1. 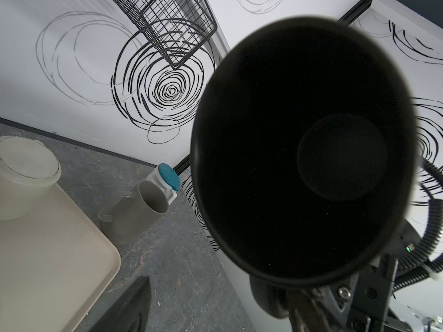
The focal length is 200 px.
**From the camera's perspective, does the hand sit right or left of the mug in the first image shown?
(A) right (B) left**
(A)

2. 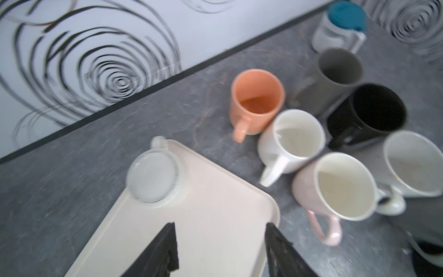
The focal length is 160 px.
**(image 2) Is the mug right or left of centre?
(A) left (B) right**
(B)

